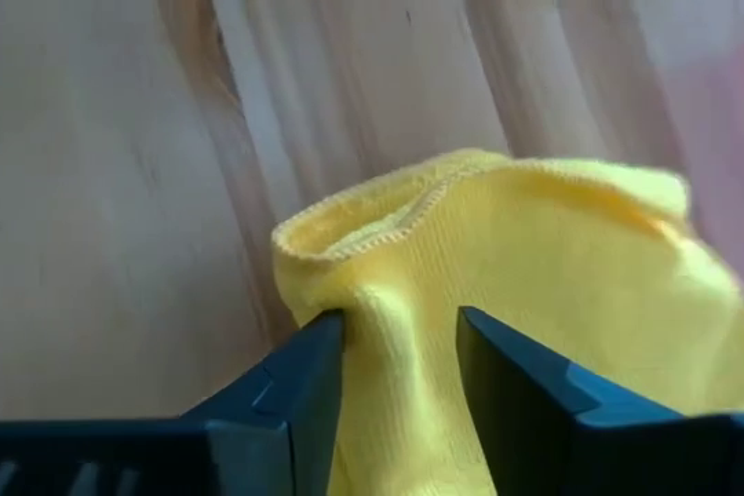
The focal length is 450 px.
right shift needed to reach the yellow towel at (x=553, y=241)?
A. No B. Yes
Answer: B.
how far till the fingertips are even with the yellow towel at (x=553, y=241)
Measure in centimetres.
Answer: 2.8 centimetres
